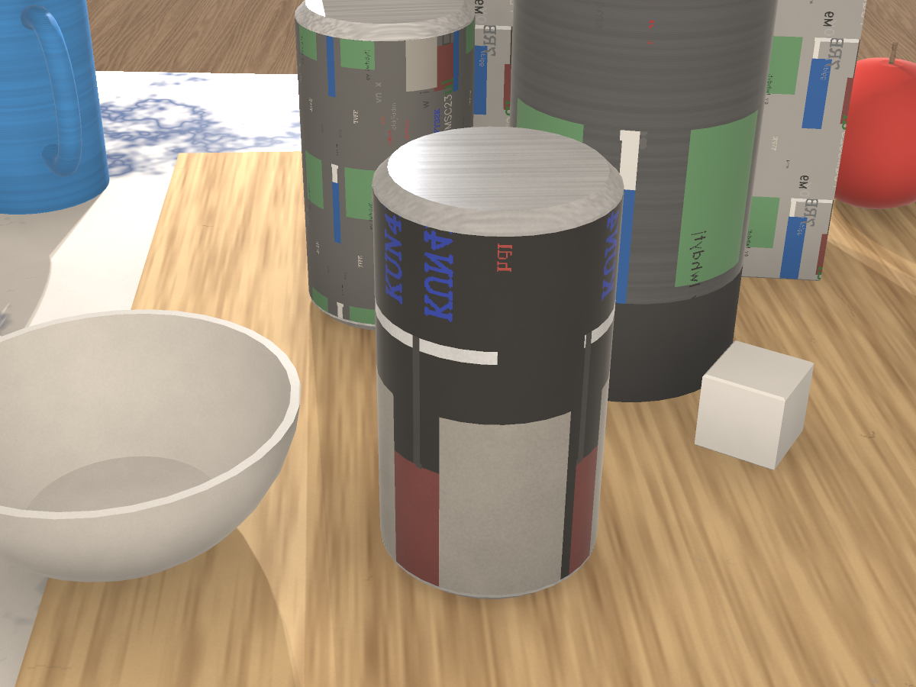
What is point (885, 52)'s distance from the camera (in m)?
3.070

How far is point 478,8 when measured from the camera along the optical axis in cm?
51.2

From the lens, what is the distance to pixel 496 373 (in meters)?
0.336

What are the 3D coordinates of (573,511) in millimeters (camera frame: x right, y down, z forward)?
(33, 47, 369)

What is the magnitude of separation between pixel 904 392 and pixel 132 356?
275 millimetres

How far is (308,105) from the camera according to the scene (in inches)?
18.93

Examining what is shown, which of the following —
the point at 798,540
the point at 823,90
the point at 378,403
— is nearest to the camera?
the point at 378,403

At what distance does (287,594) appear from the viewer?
38.0 centimetres

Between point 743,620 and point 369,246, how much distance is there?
20.2 centimetres

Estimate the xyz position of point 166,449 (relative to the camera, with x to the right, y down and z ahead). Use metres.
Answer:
(-0.096, 0.035, 0.431)

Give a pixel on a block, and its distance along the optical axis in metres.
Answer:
(753,404), 0.428 metres

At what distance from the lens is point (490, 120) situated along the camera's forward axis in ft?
1.754

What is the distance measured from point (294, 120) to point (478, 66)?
22.5 cm

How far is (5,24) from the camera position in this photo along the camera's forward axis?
570mm

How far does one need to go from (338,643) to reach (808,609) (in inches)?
5.29

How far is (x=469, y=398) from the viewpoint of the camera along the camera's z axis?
341mm

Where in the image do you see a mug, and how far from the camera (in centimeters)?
(32, 111), 59.1 centimeters

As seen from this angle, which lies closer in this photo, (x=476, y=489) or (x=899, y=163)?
(x=476, y=489)

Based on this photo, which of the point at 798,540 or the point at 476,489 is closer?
the point at 476,489
